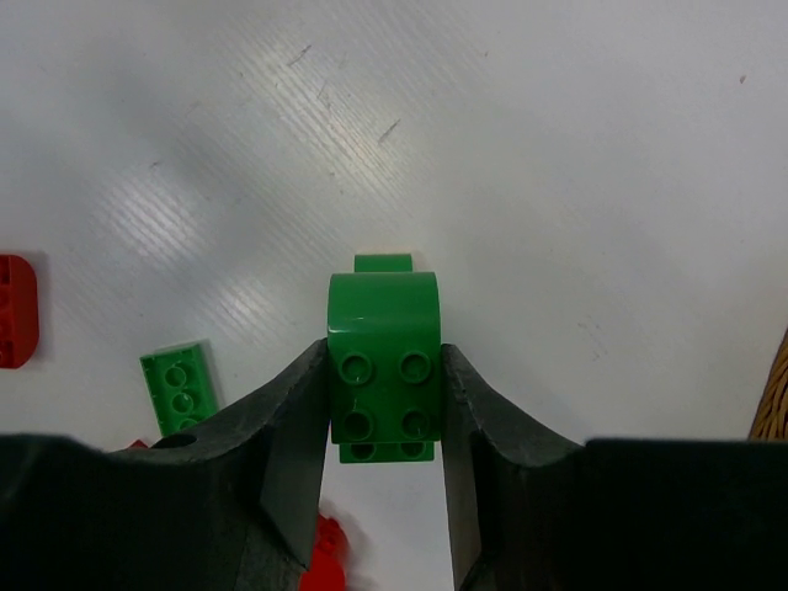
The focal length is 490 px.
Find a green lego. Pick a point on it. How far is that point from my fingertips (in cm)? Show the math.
Where the fingertips would meet: pixel (386, 353), depth ≈ 14.9 cm
Green lego: pixel (176, 372), depth ≈ 27.8 cm
Forward = object depth - fingertip depth = 27.8 - 14.9 = 12.9 cm
Right of the fingertips ≈ -12.6 cm
Down from the fingertips ≈ 2.7 cm
Distance = √(forward² + right² + down²) = √(12.9² + (-12.6)² + 2.7²) = 18.2 cm
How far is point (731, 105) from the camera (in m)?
0.280
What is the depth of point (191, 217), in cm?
27.4
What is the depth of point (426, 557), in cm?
30.9
